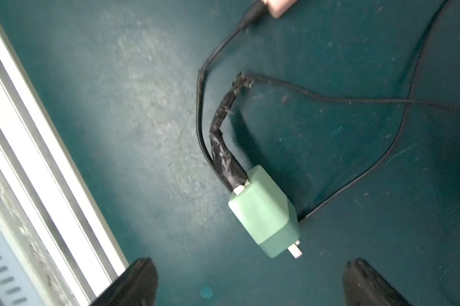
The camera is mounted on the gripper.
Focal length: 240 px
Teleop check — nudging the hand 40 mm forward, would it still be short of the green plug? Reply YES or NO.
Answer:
YES
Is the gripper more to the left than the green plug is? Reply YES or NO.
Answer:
YES
